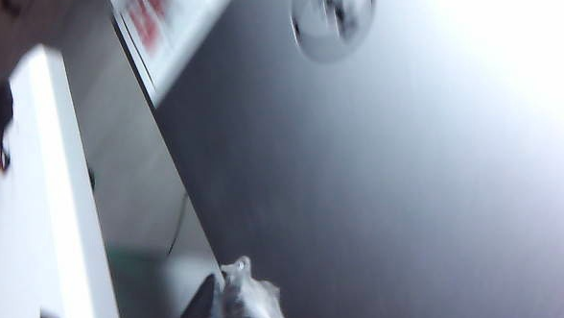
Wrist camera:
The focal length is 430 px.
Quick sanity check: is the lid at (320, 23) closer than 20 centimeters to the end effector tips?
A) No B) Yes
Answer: B)
